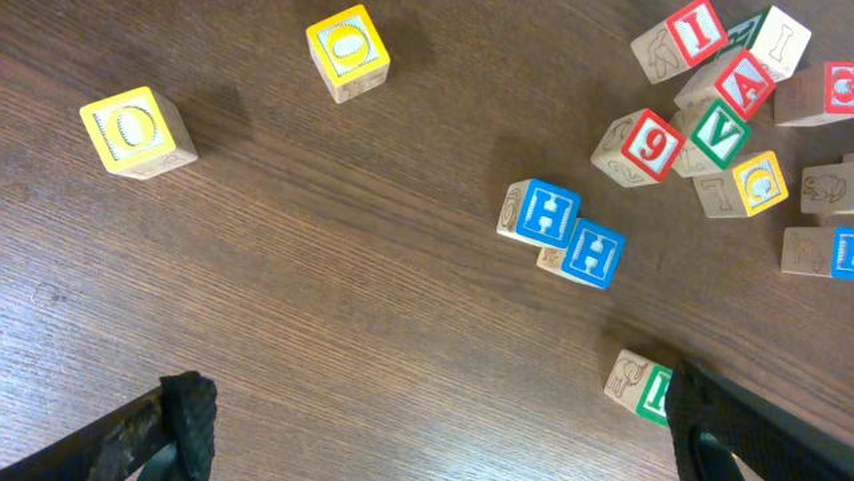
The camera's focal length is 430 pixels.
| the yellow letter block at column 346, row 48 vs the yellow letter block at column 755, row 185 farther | the yellow letter block at column 755, row 185 |
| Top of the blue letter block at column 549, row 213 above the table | 3.1 centimetres |
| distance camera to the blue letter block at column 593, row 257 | 23.0 centimetres |
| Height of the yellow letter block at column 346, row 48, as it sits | 3.1 centimetres |
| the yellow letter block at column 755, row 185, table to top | 3.1 centimetres |
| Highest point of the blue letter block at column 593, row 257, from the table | 3.1 centimetres |
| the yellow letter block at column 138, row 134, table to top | 3.2 centimetres |
